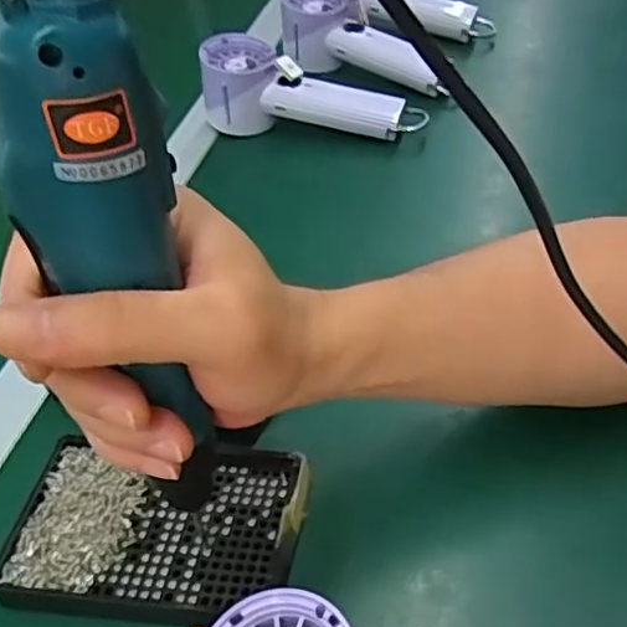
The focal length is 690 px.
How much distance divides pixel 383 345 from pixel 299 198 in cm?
38.5

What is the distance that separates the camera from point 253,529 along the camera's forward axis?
34.9 cm

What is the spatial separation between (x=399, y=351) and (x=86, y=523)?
0.617 feet

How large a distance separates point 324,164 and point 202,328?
433 millimetres

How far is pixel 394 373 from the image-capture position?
29.4 cm

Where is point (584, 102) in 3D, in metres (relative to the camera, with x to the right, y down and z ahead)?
(0.256, -0.199, 0.645)

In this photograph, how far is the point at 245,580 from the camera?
33.1cm

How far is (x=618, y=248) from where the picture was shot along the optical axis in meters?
0.34

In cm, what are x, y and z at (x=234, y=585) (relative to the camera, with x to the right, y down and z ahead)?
(-3.8, 13.1, 33.0)

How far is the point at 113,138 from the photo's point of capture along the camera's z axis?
19.2cm

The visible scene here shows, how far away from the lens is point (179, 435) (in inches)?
9.66

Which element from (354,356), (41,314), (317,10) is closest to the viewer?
(41,314)

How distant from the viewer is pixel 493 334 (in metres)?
0.30

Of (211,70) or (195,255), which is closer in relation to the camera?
(195,255)

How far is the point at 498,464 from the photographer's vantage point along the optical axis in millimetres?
427

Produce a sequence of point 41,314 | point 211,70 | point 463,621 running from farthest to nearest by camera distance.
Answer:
point 211,70, point 463,621, point 41,314

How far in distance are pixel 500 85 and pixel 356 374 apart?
44.8 cm

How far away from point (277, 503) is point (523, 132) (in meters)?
0.43

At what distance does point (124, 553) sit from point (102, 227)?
0.668 feet

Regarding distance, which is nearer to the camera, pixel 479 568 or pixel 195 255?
pixel 195 255

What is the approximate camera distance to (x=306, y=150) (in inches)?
24.76

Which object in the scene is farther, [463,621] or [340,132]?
[340,132]

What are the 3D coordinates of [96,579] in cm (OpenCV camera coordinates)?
(-10.4, 12.9, 34.1)
